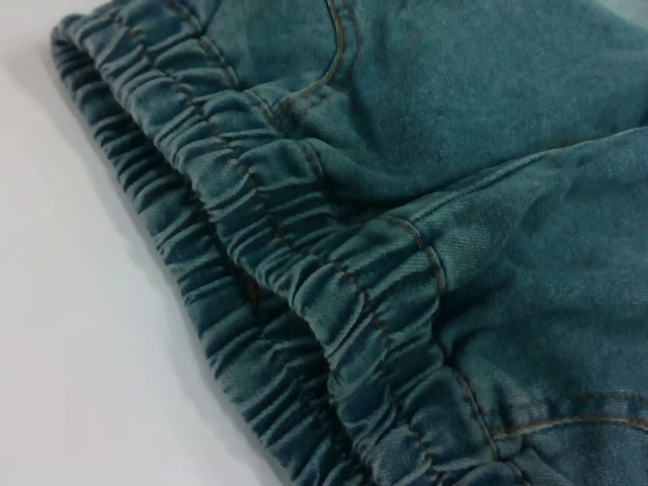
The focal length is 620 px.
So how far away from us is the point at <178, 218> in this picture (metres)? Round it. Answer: Estimated at 0.20 m.
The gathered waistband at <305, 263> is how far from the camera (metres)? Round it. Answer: Roughly 0.19 m from the viewpoint.
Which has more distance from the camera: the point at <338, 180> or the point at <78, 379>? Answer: I think the point at <338, 180>.
